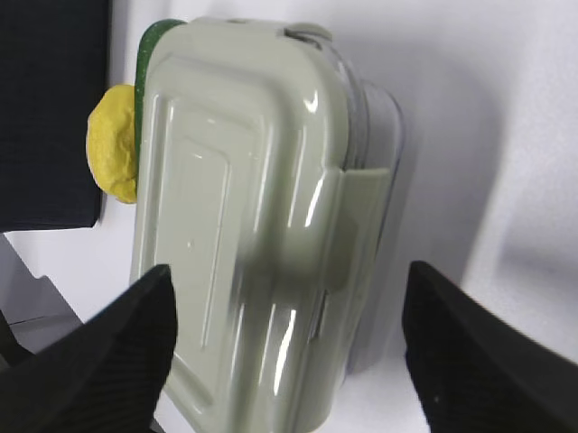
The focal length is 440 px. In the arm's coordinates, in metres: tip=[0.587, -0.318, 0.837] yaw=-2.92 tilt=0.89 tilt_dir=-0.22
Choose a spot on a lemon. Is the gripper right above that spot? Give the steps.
Lemon: pixel (113, 153)
Spot straight below the gripper: (286, 292)
Gap right in the image ~ -0.154 m
Gap up in the image ~ 0.040 m
Image right, in the arm's axes = (cos(yaw), sin(yaw)) = (cos(-2.92), sin(-2.92)) = (-0.976, -0.220)
Image up, in the arm's axes = (-sin(yaw), cos(yaw)) = (0.220, -0.976)
Move = gap right * image right + gap up * image up = -0.154 * (-0.976, -0.220) + 0.040 * (0.220, -0.976) = (0.159, -0.005) m
Goal = tip + move = (0.587, -0.318) + (0.159, -0.005) = (0.746, -0.323) m
Distance to move = sqrt(0.159**2 + (-0.005)**2) = 0.159 m
Lined up (within 0.02 m)? 0.159 >= 0.02, so no
